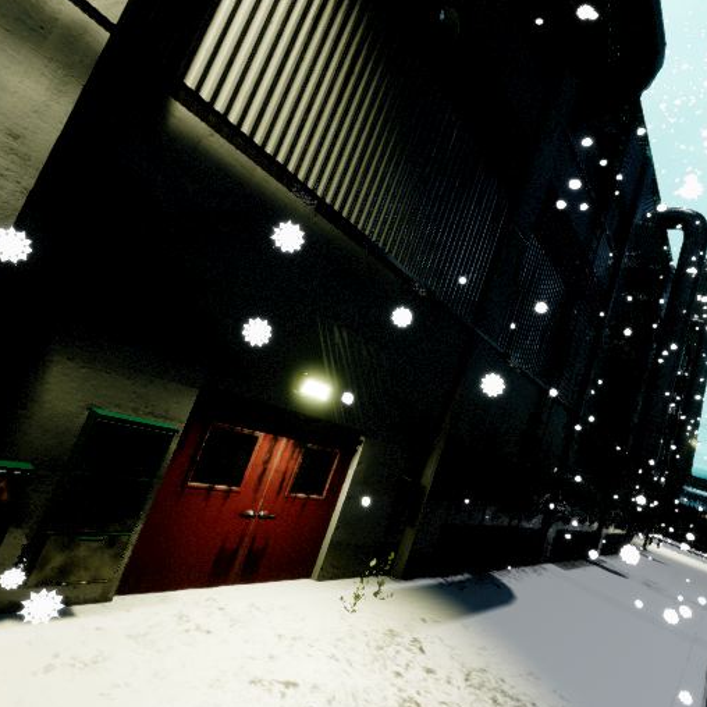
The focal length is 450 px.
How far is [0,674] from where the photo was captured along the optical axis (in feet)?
11.5

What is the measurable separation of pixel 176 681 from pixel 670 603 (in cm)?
1733

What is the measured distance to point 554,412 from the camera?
1325cm

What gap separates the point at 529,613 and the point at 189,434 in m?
7.75

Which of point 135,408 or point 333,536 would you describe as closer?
point 135,408

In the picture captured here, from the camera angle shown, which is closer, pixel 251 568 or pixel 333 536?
pixel 251 568

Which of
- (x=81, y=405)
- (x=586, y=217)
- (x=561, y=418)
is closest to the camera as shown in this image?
(x=81, y=405)

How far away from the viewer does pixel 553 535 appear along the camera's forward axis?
570 inches

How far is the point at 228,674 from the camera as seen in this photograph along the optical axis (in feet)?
13.9

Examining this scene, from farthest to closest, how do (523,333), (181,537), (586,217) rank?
(586,217) → (523,333) → (181,537)

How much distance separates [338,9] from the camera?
542 centimetres

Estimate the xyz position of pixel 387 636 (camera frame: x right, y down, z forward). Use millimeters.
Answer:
(477, 3730, 5936)

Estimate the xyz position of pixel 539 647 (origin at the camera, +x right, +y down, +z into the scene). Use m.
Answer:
(3.08, 4.82, 7.19)

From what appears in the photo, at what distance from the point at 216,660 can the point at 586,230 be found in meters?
13.4

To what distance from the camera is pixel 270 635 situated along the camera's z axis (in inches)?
201

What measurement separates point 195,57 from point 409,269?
4.04 metres

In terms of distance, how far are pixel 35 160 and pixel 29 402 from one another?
1963mm

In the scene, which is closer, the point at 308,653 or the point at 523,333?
the point at 308,653

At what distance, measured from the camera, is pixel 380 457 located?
753 cm

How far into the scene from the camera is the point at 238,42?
466cm

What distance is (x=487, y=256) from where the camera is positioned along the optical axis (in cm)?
890

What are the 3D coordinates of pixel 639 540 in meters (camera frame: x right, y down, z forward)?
(19.78, 12.86, 29.52)

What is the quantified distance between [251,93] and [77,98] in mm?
1789
